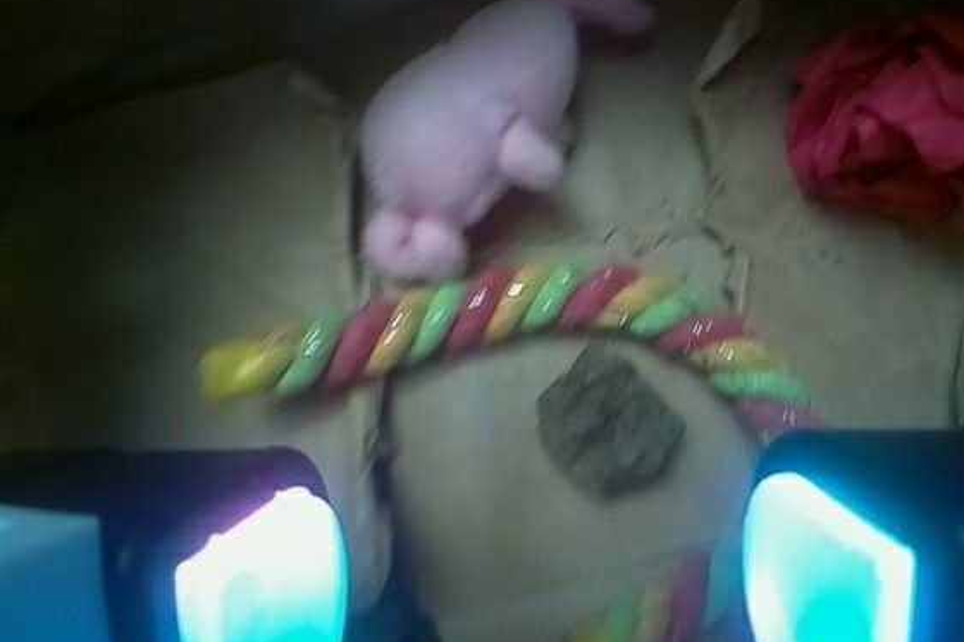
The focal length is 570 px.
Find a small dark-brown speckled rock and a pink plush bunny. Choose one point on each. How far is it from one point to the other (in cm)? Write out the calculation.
Small dark-brown speckled rock: at (608, 417), depth ≈ 13.5 cm
Pink plush bunny: at (472, 131), depth ≈ 12.8 cm
Gap in the image plane ≈ 7.3 cm
Depth gap = 13.5 - 12.8 = 0.7 cm
Total distance = √(gap in the image plane² + depth gap²) = √(7.3² + 0.7²) = 7.3 cm
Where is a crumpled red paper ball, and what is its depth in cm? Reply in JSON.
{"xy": [908, 119], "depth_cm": 11.6}
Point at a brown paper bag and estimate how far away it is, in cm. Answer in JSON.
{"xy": [205, 209], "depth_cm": 15.5}
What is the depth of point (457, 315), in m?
0.14
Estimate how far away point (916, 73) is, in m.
0.12
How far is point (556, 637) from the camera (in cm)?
14.3
